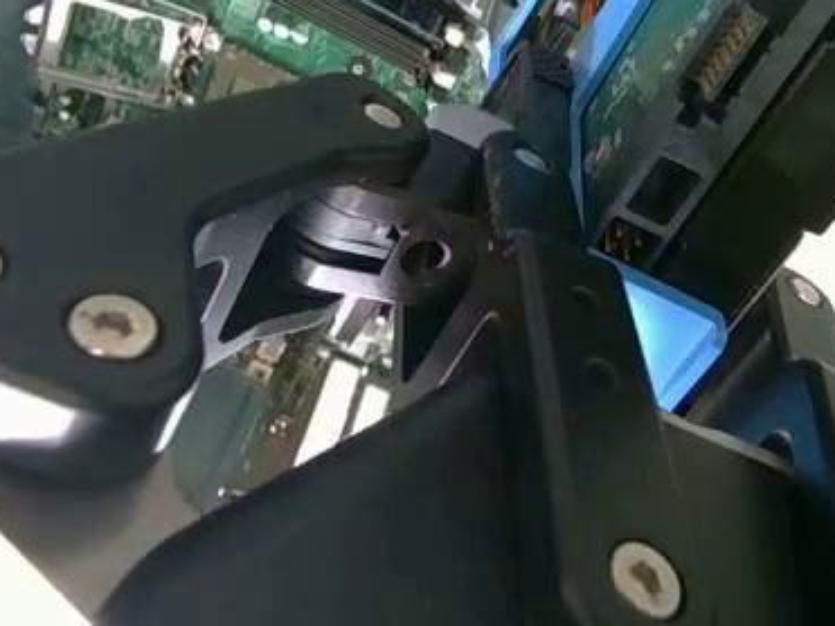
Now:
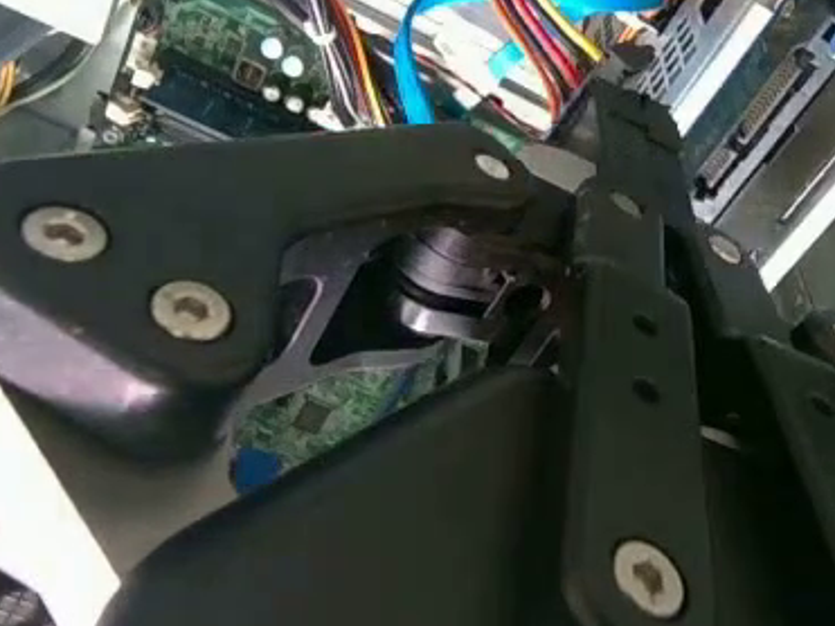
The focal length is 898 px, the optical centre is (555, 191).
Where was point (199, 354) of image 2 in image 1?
on the gripper
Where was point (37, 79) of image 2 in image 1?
out of view
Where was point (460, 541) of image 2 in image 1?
on the gripper
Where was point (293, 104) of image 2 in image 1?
out of view
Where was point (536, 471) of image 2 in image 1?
on the gripper
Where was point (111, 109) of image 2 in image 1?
out of view
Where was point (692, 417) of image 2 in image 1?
on the gripper
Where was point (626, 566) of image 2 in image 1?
on the gripper
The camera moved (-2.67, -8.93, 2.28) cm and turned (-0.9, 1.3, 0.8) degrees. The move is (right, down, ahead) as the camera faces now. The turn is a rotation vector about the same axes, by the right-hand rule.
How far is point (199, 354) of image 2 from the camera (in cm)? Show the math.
Same point in image 1: it moves with the camera, so can't triangulate
Depth ≈ 6.7 cm
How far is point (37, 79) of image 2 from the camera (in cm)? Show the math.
Same point in image 1: out of view, so can't triangulate
Depth ≈ 33.0 cm
